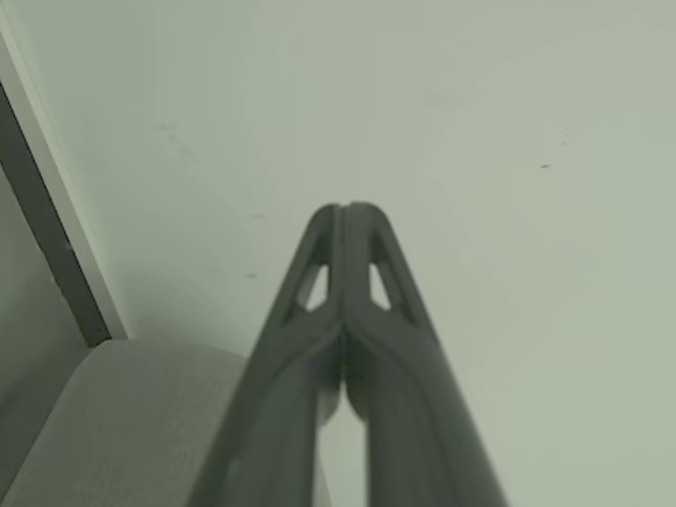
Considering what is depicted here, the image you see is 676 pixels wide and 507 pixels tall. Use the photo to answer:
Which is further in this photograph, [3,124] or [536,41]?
[3,124]

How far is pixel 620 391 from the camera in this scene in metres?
0.56

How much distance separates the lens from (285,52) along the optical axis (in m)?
0.44

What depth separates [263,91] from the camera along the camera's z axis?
460 mm

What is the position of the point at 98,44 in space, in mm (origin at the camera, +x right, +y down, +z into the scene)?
(-177, -156, 476)

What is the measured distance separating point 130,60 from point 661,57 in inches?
14.30

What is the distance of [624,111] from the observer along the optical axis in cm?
41.3

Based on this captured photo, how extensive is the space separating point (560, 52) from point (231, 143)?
0.24 metres

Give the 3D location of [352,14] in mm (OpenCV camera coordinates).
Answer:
(10, -154, 411)

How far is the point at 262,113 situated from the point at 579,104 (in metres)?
0.22

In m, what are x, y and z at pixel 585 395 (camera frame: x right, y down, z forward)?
(0.213, 0.121, 0.572)

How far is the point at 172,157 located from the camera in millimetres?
521

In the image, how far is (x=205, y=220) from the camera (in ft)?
1.82

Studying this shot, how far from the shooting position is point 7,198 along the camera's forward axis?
55.8 centimetres

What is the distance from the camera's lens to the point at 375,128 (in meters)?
0.46

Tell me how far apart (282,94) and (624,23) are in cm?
22.6

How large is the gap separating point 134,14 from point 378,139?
195 millimetres

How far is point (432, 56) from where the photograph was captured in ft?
1.37

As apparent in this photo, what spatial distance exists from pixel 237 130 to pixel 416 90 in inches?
5.49
